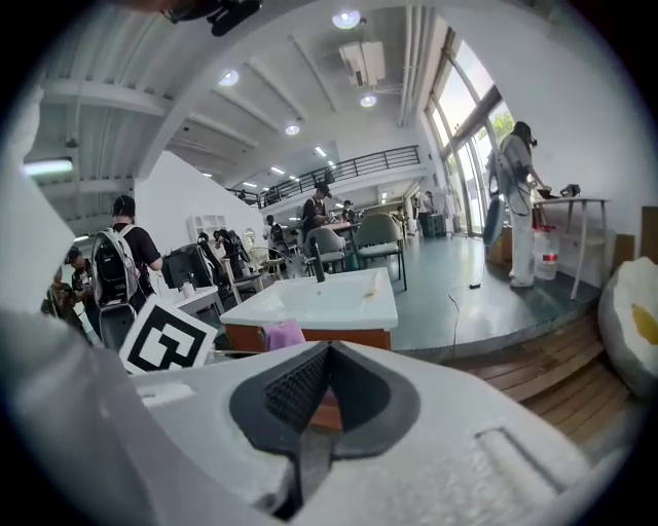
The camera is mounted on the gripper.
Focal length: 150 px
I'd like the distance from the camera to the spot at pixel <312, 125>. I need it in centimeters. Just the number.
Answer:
501.5
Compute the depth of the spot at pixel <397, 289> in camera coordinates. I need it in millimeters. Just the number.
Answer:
1613
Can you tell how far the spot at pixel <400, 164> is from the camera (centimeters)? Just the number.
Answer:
534.6
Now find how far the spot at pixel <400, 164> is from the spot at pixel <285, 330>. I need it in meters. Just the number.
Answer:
7.190
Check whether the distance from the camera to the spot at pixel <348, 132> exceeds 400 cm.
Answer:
yes
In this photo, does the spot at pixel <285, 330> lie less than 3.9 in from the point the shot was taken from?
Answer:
no
